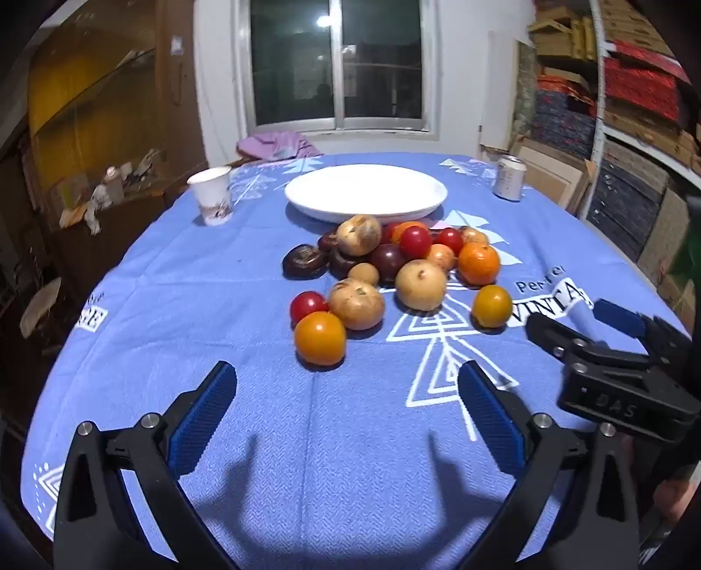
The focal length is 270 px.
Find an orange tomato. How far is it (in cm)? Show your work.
Location: (320, 333)
Edge pixels: (320, 311), (320, 365)
Size in pixels = 365 - 311 = 54 px
True size ≈ 3.8 cm
Depth = focal length * true size / size in pixels = 270 * 3.8 / 54 = 19.0 cm
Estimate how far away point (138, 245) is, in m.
0.42
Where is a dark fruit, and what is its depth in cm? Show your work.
Location: (305, 262)
Edge pixels: (282, 261), (327, 261)
Size in pixels = 327 - 282 = 45 px
True size ≈ 4.9 cm
Depth = focal length * true size / size in pixels = 270 * 4.9 / 45 = 29.4 cm
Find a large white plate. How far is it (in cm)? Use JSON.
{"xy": [334, 193], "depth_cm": 48.6}
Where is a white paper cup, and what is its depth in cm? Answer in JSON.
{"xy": [210, 185], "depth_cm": 35.8}
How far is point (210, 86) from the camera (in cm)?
105.3
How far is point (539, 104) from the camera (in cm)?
104.5
